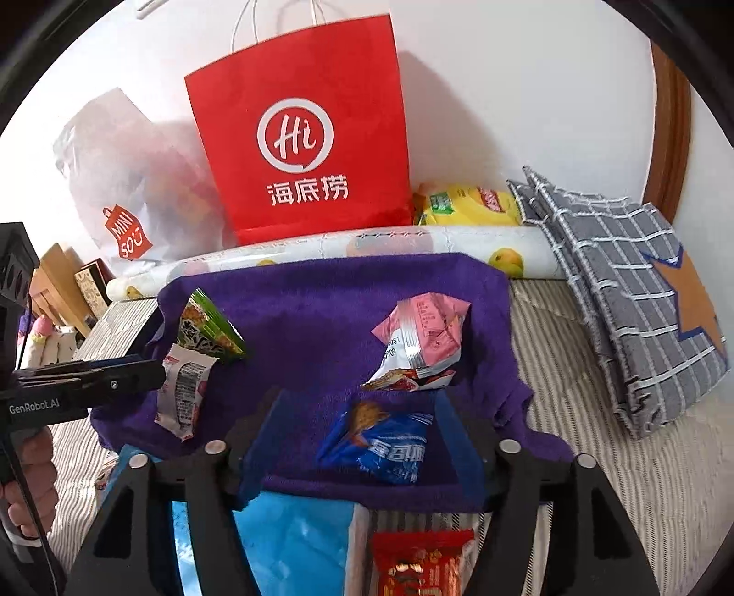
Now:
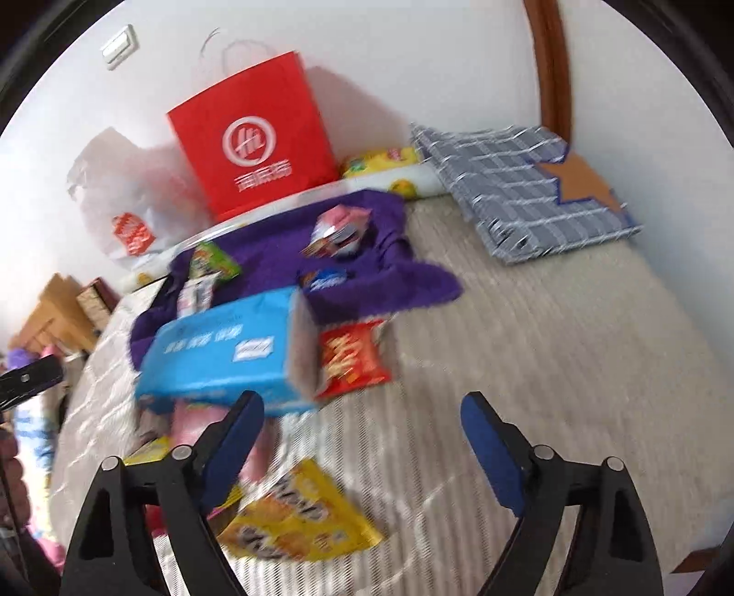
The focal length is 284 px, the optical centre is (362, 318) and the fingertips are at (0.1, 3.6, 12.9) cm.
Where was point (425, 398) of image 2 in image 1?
out of view
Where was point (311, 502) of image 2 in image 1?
out of view
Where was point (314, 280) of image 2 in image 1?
[374, 435]
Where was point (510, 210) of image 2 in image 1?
[647, 353]
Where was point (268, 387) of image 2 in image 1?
out of view
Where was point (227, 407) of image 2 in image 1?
out of view
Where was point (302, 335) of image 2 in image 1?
[352, 585]
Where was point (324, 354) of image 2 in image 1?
[373, 577]
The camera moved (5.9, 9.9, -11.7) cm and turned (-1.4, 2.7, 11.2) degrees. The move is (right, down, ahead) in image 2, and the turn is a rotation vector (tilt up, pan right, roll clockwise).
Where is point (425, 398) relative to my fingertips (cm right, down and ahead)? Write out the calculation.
Match in image 1: out of view, so can't triangulate
Depth ~ 18.8 cm
Right of the camera ~ 4.4 cm
Down from the camera ~ 5.5 cm
Offset = (right, down, depth) - fingertips = (4.4, 5.5, 18.8) - (0.1, 3.6, 12.9) = (4.3, 1.9, 5.9) cm
Would the fingertips close on that exact spot? no
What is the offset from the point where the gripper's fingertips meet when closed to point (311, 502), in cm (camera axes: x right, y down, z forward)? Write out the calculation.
Match in image 1: out of view, so can't triangulate
Depth ~ 13.2 cm
Right of the camera ~ -2.8 cm
Down from the camera ~ 10.3 cm
Offset = (right, down, depth) - fingertips = (-2.8, 10.3, 13.2) - (0.1, 3.6, 12.9) = (-2.9, 6.7, 0.3) cm
Would the fingertips close on that exact spot? no
